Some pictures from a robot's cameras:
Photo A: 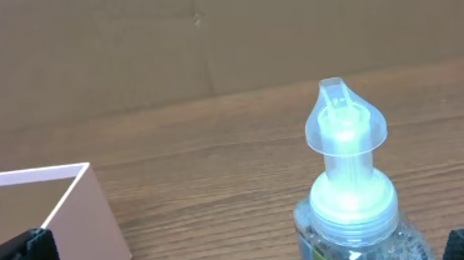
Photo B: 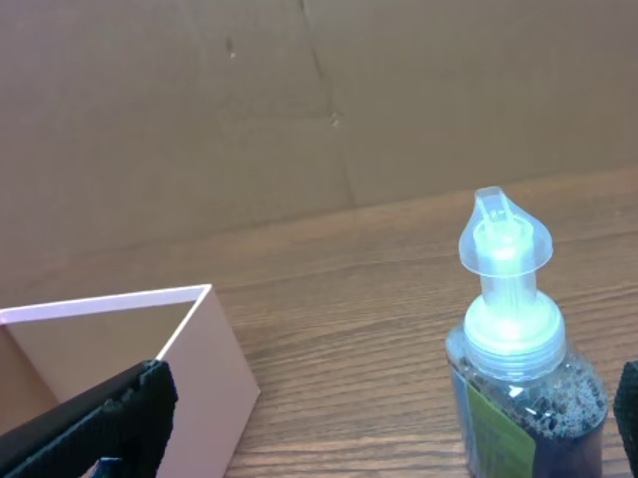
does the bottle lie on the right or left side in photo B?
right
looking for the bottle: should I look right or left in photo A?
right
